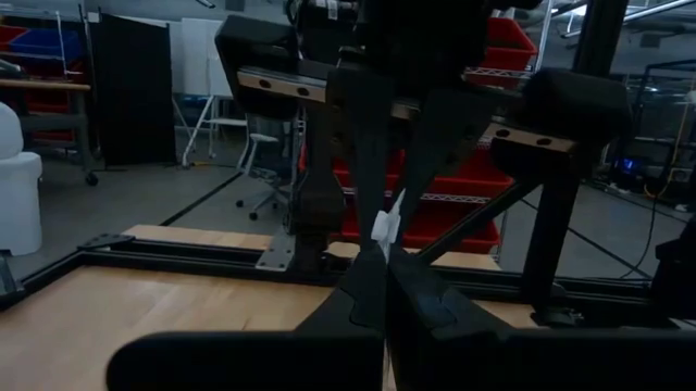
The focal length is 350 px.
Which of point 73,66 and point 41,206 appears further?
point 73,66

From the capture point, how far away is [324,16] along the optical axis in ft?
1.492

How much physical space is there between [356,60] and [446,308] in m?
0.142

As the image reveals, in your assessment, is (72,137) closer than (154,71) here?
Yes

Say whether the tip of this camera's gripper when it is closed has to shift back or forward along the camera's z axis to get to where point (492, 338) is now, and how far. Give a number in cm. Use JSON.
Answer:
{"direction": "back", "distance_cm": 6.9}

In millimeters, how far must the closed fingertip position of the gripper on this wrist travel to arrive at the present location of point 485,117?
93

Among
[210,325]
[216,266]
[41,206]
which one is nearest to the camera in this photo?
[210,325]

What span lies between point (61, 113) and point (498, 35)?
3871mm

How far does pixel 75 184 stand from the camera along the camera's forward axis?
333.3 cm

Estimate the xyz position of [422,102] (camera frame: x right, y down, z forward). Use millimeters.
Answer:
(35, -46, 169)

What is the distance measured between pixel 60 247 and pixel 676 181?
6309 millimetres

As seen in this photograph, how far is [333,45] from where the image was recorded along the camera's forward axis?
45.7 cm

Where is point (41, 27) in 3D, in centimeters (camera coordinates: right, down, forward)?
(-333.8, -185.2, 377.4)

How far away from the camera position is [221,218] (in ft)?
9.375

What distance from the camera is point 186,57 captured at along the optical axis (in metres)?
4.289

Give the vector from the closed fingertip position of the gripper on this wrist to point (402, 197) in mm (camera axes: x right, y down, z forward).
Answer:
(13, -20, 46)

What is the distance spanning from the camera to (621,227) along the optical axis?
349.0 centimetres

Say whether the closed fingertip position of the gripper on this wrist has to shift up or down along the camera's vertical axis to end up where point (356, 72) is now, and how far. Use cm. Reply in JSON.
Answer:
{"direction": "up", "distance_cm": 7.7}

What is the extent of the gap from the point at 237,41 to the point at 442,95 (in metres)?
0.097

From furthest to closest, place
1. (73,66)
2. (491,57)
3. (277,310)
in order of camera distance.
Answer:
(73,66) > (491,57) > (277,310)

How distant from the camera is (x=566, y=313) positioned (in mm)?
525

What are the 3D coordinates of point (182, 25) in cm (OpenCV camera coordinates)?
(-202.5, -208.7, 419.8)

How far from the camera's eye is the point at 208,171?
425.9 centimetres

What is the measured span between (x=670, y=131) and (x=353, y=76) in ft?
19.874

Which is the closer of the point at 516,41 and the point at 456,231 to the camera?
the point at 456,231

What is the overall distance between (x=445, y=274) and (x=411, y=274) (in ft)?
1.781

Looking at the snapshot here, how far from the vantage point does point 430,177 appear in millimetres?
164
